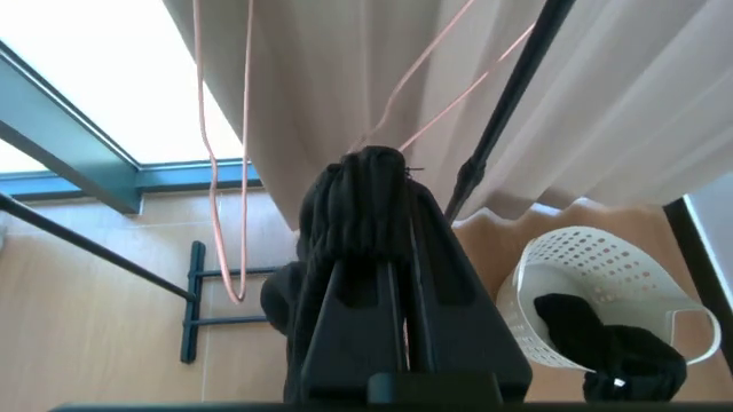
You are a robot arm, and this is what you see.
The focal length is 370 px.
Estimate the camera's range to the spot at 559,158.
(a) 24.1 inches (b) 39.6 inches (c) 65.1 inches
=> (b) 39.6 inches
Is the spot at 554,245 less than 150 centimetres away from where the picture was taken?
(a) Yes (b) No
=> (a) Yes
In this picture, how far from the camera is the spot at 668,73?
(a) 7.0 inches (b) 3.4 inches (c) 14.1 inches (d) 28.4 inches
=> (d) 28.4 inches
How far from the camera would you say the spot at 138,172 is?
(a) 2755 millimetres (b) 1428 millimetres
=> (b) 1428 millimetres
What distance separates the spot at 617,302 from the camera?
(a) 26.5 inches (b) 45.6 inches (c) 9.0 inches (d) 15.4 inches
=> (b) 45.6 inches
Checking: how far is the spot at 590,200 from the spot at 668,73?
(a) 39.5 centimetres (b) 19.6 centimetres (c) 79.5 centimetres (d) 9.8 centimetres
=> (c) 79.5 centimetres
